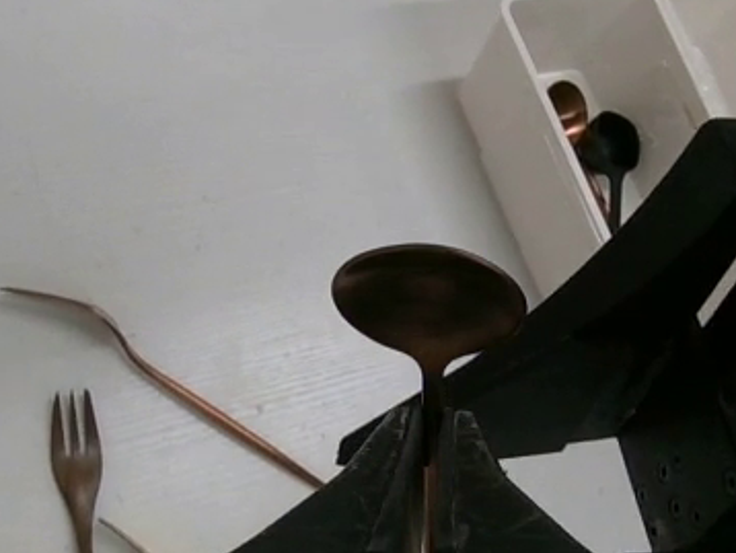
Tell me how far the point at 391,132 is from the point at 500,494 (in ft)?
1.59

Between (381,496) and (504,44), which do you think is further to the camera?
(504,44)

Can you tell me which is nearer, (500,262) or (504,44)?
(504,44)

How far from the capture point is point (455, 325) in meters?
0.13

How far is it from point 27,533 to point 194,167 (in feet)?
0.74

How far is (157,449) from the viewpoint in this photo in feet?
1.46

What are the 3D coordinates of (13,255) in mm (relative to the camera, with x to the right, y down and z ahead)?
(-189, -10, 456)

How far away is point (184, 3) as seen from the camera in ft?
1.79

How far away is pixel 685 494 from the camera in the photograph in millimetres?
177

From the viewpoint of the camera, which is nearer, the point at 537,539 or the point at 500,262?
the point at 537,539

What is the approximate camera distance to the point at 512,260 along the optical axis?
1.846 ft

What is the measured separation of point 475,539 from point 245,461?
0.39 m

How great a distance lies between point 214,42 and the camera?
0.54m

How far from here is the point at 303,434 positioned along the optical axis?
47.2 cm

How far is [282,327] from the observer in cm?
49.1

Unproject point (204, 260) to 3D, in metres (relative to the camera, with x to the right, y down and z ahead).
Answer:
(-0.095, -0.009, 0.490)

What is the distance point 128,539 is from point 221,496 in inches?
2.04

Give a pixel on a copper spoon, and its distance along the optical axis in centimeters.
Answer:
(428, 301), 12.4 centimeters
